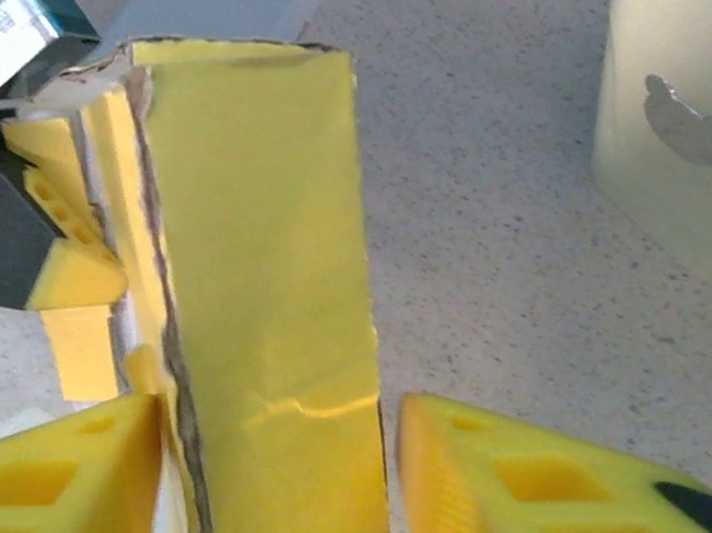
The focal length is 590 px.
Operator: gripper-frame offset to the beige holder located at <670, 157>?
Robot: 19.5 cm to the right / 3.4 cm down / 20.1 cm forward
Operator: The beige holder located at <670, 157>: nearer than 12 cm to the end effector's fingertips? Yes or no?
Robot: No
